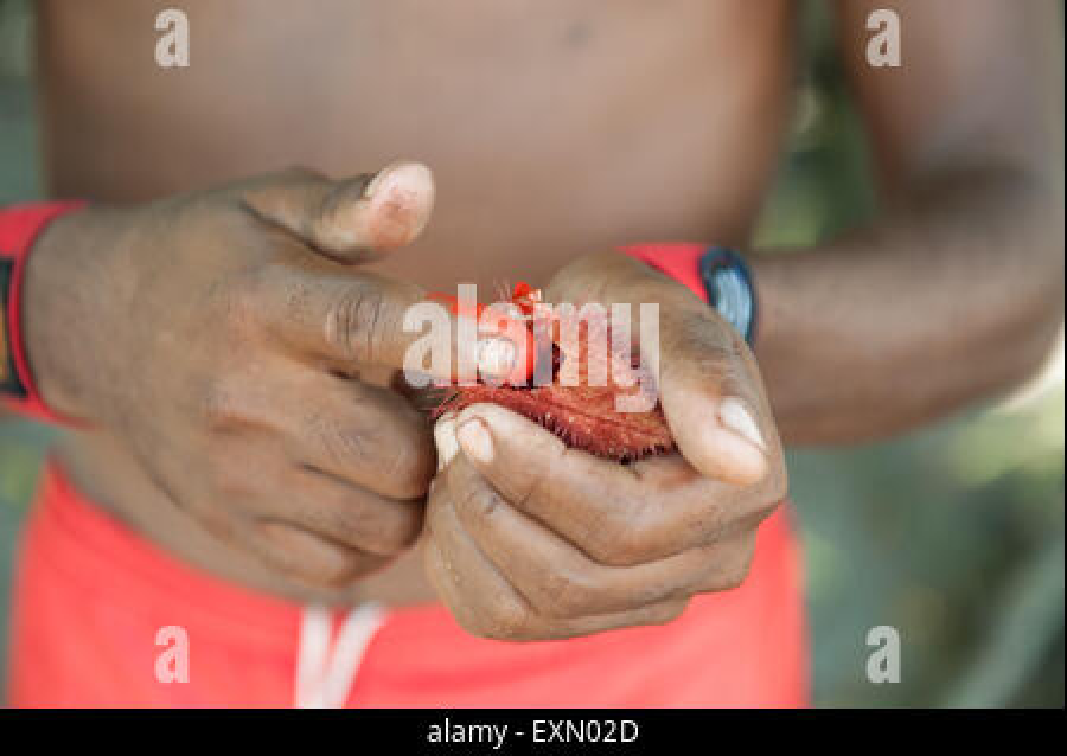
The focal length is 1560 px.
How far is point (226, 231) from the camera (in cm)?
47.2
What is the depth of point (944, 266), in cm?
58.5
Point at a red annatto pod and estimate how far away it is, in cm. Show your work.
Position in the image: (574, 382)
Edges: (432, 297), (672, 439)
Size in pixels = √((672 − 432)² + (439 − 297)²) = 279 px
Actual size ≈ 7.8 cm
Depth = focal length × actual size / size in pixels = 1560 × 7.8 / 279 = 43.6 cm
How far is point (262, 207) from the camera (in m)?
0.475
